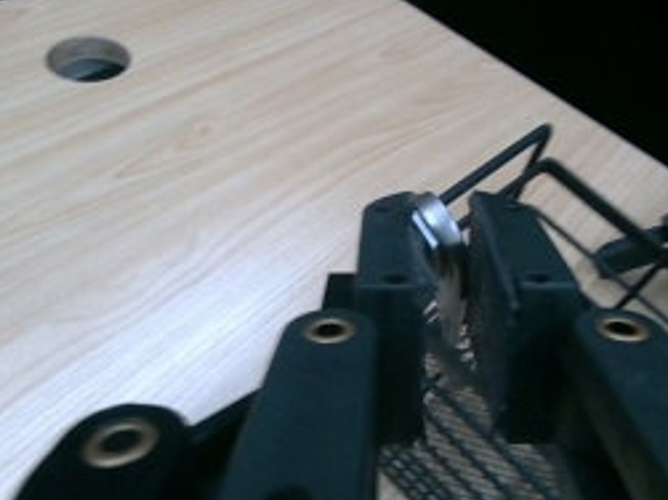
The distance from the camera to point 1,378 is 10.1 in.
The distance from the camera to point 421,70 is 17.1 in.
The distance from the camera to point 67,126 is 14.0 in.
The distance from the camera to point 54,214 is 12.4 in.
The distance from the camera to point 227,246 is 12.3 in.
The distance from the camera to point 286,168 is 13.9 in.
